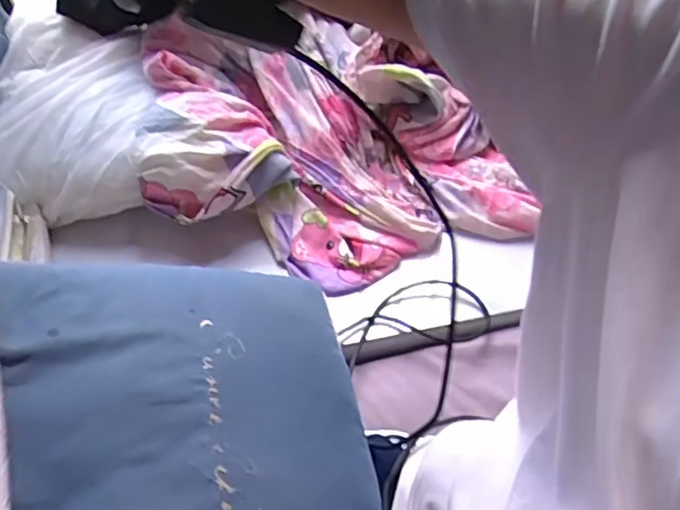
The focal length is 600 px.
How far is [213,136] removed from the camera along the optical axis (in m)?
0.66

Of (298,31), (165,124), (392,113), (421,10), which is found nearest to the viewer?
(421,10)

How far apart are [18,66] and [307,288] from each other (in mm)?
555

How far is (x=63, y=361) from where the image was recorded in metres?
0.40

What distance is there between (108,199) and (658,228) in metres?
0.59

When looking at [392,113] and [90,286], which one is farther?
[392,113]

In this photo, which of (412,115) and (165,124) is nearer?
(165,124)

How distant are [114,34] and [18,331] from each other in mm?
561

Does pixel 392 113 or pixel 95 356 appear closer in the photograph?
pixel 95 356

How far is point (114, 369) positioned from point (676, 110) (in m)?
0.36

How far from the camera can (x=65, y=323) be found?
0.41m

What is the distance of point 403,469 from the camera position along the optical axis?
484 millimetres

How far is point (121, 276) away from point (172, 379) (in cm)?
9.7

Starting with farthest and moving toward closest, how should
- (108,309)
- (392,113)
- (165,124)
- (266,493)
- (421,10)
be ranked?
(392,113), (165,124), (108,309), (266,493), (421,10)

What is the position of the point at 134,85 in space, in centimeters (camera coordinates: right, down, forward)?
(-26.1, -21.5, 73.1)

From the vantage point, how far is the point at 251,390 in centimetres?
42.0

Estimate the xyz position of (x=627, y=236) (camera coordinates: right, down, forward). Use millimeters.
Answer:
(129, -9, 277)

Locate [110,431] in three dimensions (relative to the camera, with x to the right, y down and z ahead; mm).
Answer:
(-146, 112, 379)

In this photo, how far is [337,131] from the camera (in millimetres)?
703

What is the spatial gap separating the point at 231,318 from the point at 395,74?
392 mm

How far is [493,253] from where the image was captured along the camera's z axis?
69.3 centimetres

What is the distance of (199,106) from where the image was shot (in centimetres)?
68.1

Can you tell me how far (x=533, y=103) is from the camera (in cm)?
30.5
